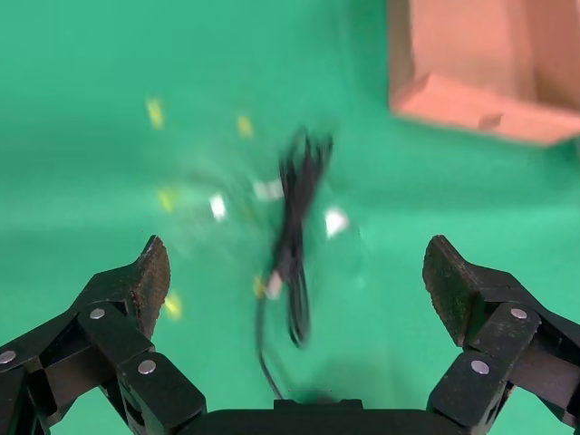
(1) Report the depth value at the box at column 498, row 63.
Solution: about 0.406 m
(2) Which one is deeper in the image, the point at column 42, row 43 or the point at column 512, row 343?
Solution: the point at column 42, row 43
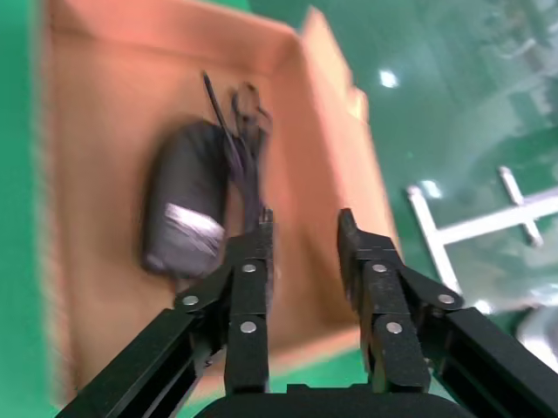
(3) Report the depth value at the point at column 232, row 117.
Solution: about 0.308 m
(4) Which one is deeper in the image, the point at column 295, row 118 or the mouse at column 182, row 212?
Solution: the point at column 295, row 118
